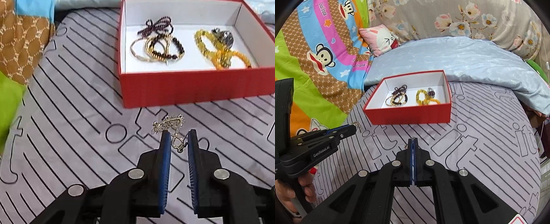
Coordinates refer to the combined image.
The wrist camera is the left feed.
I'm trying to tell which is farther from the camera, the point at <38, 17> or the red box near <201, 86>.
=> point at <38, 17>
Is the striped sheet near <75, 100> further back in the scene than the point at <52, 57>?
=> No.
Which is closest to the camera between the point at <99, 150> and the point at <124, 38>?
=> point at <99, 150>
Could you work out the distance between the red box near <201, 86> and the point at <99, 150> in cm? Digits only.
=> 14.1
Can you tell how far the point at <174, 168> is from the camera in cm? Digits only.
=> 21.3
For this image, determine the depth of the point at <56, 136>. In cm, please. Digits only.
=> 23.4
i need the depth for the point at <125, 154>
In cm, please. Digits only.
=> 22.4
